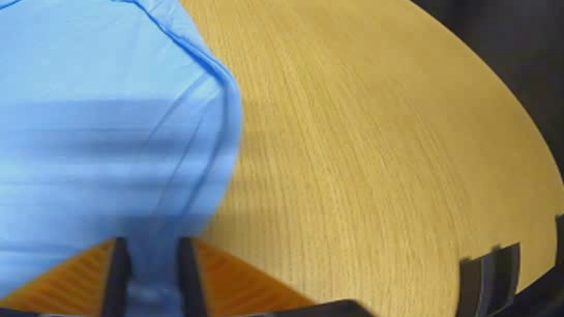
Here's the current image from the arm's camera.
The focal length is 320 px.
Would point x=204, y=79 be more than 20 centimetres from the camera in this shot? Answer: yes
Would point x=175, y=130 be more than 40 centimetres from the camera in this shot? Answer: no
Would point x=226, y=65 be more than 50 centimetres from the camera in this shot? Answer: no
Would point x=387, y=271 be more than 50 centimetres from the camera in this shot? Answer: no
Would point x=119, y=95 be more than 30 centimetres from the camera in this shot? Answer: no
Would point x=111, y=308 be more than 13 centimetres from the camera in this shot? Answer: no
